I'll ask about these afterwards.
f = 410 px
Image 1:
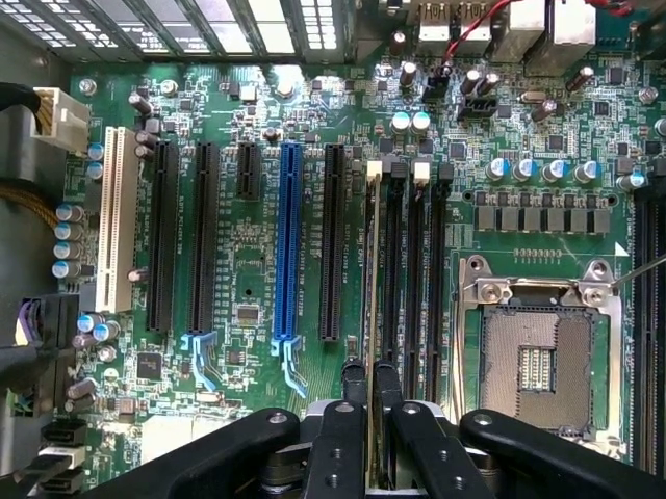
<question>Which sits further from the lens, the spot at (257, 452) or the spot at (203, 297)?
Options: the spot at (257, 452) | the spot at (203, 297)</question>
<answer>the spot at (203, 297)</answer>
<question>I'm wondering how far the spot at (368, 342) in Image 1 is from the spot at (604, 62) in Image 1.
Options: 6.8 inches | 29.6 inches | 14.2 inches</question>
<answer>6.8 inches</answer>
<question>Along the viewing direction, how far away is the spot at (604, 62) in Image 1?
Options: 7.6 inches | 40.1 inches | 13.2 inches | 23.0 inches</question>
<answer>7.6 inches</answer>
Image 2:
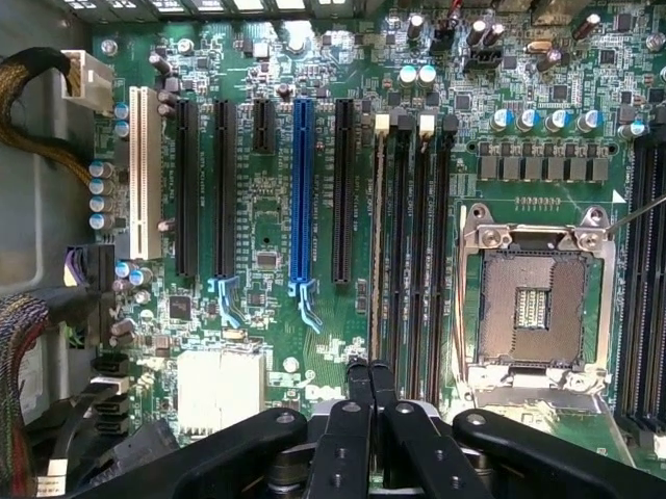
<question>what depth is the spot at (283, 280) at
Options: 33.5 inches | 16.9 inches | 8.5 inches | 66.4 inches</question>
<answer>8.5 inches</answer>
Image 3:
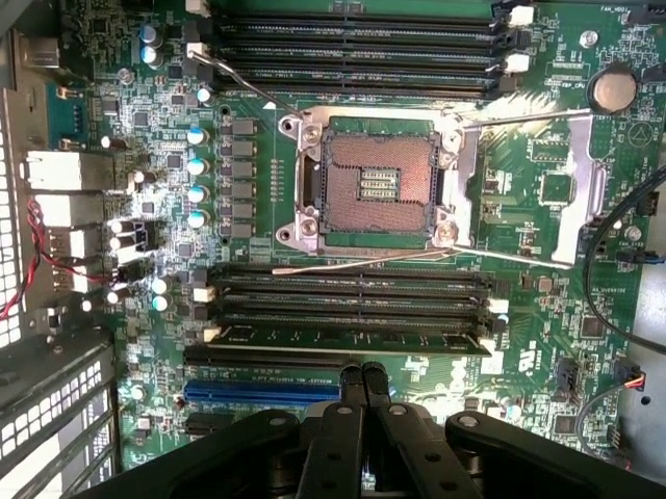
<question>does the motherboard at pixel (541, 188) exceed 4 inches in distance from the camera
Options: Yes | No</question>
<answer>Yes</answer>
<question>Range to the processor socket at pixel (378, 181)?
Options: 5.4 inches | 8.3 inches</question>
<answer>8.3 inches</answer>
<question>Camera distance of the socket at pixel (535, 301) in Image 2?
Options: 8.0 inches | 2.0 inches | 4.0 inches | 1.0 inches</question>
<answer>8.0 inches</answer>
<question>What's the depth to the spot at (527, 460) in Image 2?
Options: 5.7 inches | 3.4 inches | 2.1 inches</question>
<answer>3.4 inches</answer>
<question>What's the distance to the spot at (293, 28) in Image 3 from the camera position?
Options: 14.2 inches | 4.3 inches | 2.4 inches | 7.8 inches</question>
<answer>7.8 inches</answer>
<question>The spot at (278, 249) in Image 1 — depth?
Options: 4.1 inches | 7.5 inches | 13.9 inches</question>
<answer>7.5 inches</answer>
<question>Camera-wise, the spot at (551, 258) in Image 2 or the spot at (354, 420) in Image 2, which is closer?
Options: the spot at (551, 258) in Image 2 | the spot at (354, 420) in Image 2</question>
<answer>the spot at (354, 420) in Image 2</answer>
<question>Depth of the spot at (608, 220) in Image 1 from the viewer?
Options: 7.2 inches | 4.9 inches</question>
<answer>7.2 inches</answer>
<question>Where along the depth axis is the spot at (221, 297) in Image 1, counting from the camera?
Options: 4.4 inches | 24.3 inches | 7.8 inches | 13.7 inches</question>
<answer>7.8 inches</answer>
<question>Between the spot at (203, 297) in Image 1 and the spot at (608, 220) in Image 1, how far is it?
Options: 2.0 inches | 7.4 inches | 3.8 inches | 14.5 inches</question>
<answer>7.4 inches</answer>
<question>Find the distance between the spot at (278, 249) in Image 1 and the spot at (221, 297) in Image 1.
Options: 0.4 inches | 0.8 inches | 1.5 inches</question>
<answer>1.5 inches</answer>
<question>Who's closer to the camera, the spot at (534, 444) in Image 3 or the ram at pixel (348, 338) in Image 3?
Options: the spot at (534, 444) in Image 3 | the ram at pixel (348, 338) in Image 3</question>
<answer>the spot at (534, 444) in Image 3</answer>
